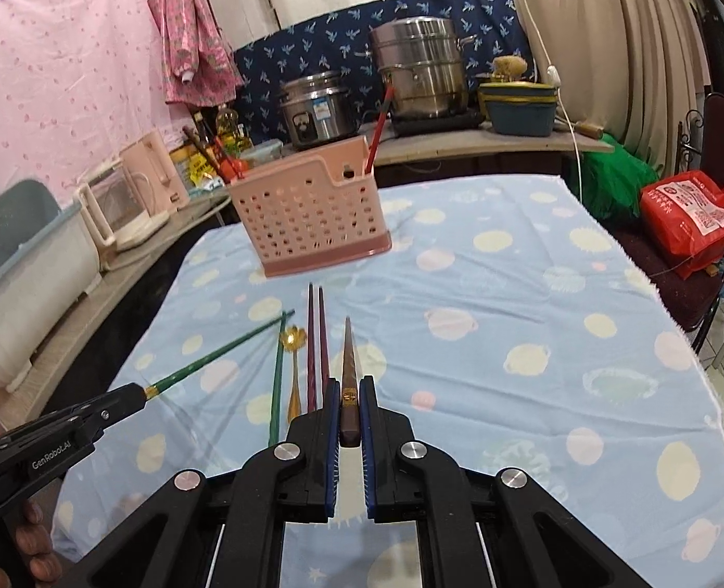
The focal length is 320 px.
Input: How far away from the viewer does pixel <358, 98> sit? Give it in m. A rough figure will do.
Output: 1.15 metres
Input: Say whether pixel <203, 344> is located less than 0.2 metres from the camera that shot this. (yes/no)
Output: no
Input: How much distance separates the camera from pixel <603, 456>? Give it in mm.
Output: 152 millimetres
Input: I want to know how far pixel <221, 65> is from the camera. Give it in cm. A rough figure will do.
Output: 96 centimetres
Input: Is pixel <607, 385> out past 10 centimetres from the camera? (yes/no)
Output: yes
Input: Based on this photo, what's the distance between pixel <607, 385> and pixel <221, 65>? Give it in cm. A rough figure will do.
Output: 146 centimetres
